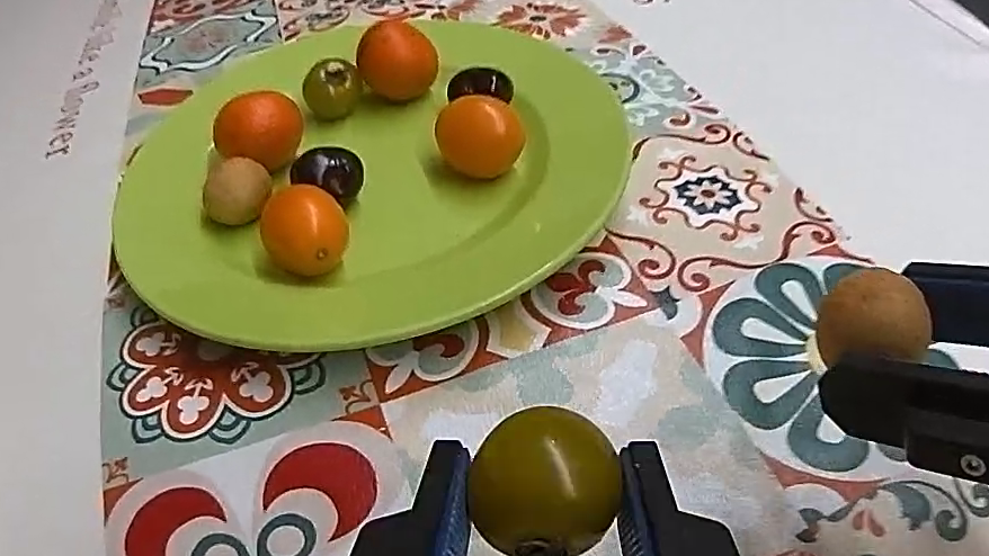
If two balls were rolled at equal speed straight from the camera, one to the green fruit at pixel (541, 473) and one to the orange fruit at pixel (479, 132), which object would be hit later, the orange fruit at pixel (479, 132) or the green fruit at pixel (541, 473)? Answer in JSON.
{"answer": "the orange fruit"}
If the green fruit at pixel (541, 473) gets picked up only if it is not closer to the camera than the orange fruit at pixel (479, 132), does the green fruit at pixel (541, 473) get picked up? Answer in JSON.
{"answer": "no"}
